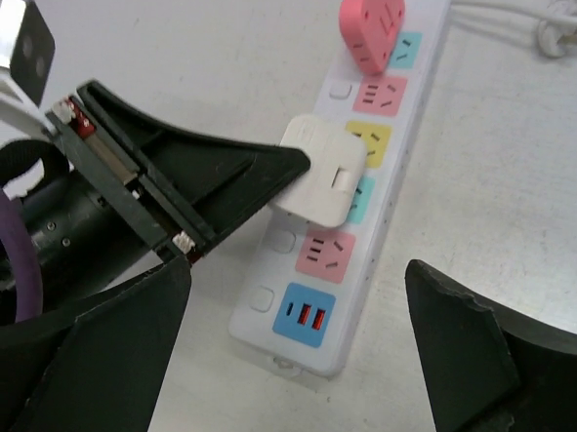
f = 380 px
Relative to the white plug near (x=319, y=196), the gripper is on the left.
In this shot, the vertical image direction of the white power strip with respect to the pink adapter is down.
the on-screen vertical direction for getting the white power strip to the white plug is up
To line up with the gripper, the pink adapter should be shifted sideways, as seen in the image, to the left.
